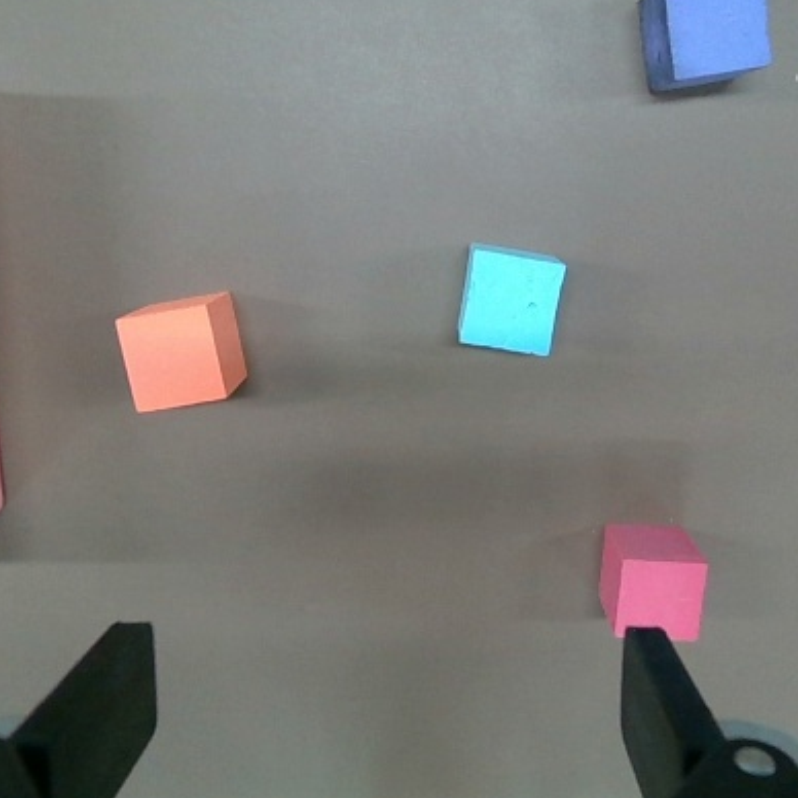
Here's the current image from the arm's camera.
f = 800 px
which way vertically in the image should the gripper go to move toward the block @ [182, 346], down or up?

up

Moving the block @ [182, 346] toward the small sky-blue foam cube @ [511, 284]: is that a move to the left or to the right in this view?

right

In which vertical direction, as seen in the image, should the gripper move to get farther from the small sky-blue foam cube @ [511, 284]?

down

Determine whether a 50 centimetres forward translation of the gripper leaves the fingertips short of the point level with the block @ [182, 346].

nope

